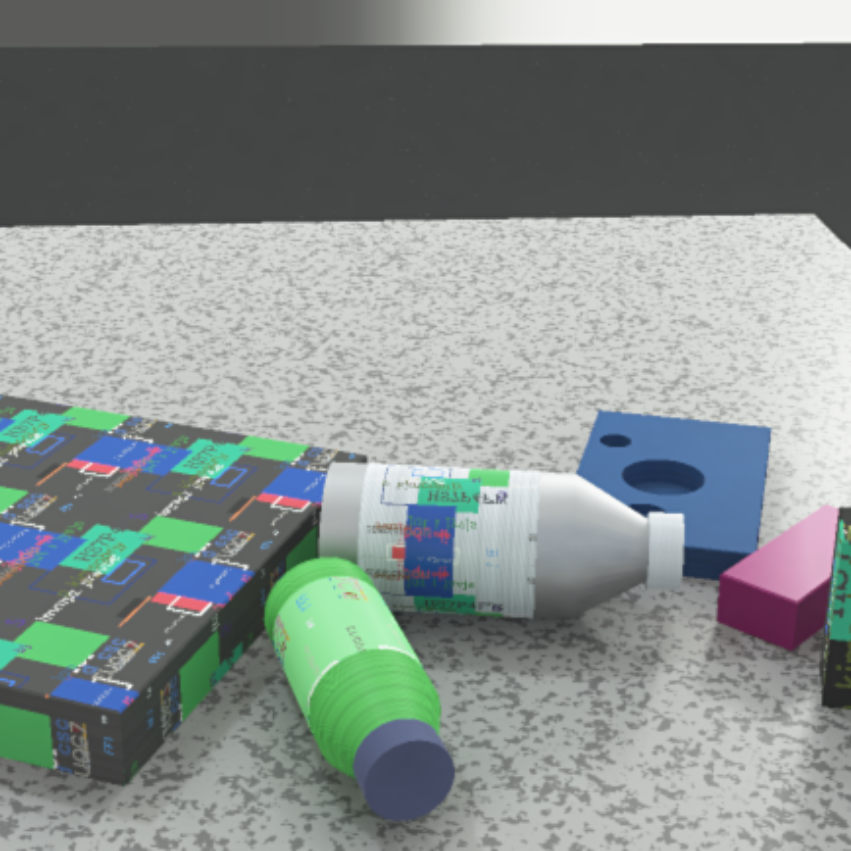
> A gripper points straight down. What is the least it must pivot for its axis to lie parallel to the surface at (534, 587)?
7°
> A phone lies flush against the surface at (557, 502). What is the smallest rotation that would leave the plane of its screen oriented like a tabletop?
27°
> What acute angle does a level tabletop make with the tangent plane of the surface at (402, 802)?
90°
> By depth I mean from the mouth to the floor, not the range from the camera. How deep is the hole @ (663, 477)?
12 mm
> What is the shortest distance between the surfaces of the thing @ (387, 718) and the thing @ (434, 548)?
10 mm
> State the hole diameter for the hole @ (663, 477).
37 mm
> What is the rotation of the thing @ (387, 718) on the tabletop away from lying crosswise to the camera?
72°
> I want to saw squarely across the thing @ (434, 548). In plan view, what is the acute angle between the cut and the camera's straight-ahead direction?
5°
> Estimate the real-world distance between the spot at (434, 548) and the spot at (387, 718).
111 mm
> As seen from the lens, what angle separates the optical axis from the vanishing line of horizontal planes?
24°
